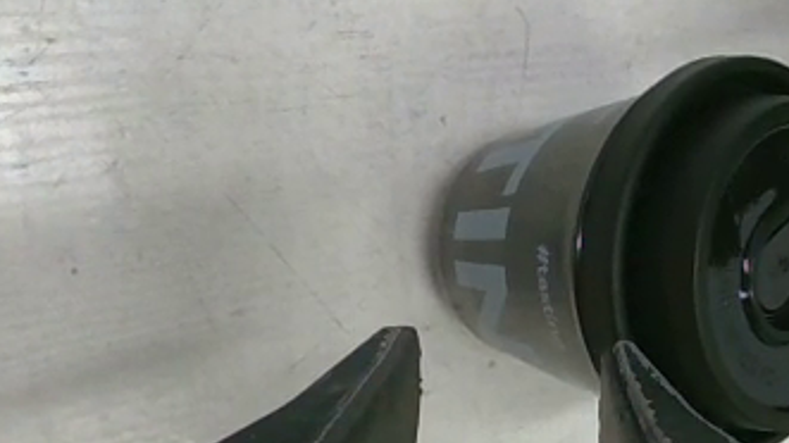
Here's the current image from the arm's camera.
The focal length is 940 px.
How far are the tips of the gripper jaws from the cup at column 694, row 220 (cm)? Tell me briefly. -> 5.2 centimetres away.
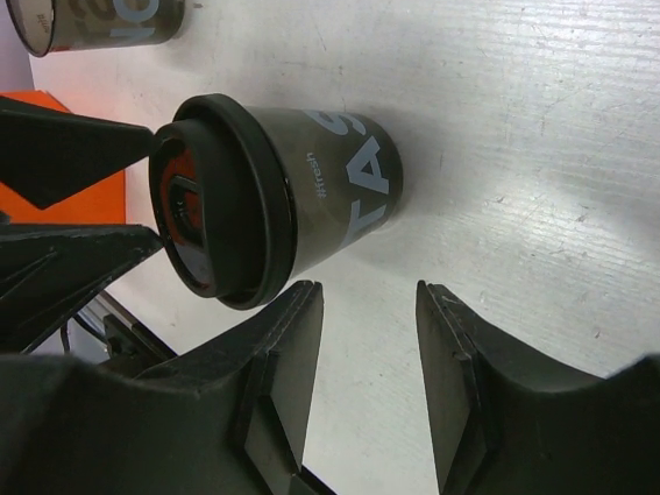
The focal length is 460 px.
How far are the tips of the gripper jaws from the cup at column 262, row 192 (cm)? Tell me briefly. -> 4.3 centimetres away.
